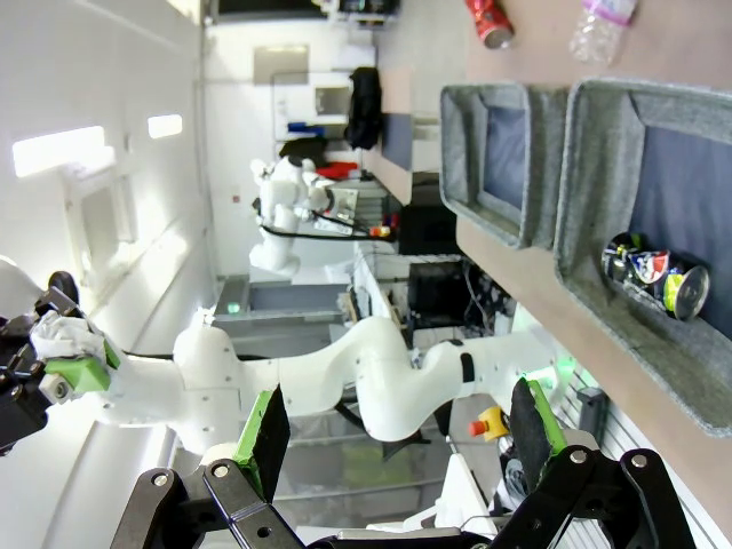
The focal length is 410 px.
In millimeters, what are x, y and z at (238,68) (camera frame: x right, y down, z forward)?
(-1720, -2943, 5071)

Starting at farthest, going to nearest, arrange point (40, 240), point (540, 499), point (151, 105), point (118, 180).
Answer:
point (151, 105) > point (118, 180) > point (40, 240) > point (540, 499)

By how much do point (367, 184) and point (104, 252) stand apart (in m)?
1.87

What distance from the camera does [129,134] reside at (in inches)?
115.90

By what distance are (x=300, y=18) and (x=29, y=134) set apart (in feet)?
14.89

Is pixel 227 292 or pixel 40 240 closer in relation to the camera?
pixel 40 240

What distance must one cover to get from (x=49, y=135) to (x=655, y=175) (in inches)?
104.00

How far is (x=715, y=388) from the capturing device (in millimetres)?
254

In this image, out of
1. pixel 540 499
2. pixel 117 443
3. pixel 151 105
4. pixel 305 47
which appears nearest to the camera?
pixel 540 499

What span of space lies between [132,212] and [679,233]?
338.9 centimetres

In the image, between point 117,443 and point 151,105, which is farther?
point 151,105

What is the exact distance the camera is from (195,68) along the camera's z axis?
4717 millimetres

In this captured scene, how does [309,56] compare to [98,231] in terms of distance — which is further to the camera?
[309,56]

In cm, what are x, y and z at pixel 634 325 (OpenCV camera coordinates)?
(26.6, 4.1, 35.4)

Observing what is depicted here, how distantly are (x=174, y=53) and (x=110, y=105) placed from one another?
184.2 cm

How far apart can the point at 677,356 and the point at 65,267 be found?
2.65 m

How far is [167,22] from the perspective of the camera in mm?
3544

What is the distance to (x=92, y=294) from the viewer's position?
2301mm

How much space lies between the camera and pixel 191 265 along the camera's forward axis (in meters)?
4.63

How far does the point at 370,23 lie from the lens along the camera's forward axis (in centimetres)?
493.7

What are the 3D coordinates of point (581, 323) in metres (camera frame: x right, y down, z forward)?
(0.279, 0.051, 0.491)

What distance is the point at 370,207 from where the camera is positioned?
83.07 inches

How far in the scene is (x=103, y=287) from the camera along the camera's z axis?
2477mm
